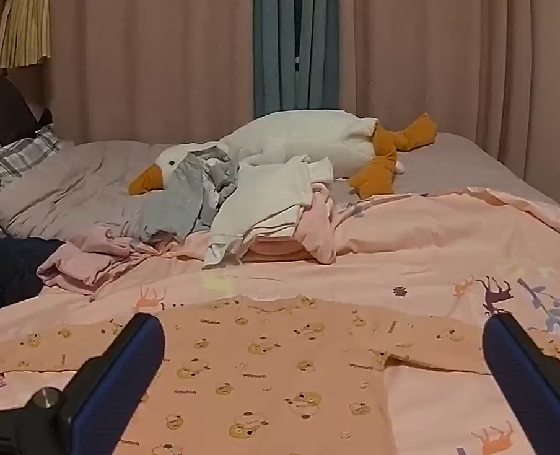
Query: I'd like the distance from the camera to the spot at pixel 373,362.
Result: Estimated at 51.2 cm.
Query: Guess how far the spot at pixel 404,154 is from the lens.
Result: Estimated at 129.7 cm.
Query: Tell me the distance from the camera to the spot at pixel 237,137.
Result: Approximately 118.0 cm.
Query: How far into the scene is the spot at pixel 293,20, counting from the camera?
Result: Estimated at 137.0 cm.
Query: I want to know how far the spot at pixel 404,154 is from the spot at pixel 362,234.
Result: 61.4 cm
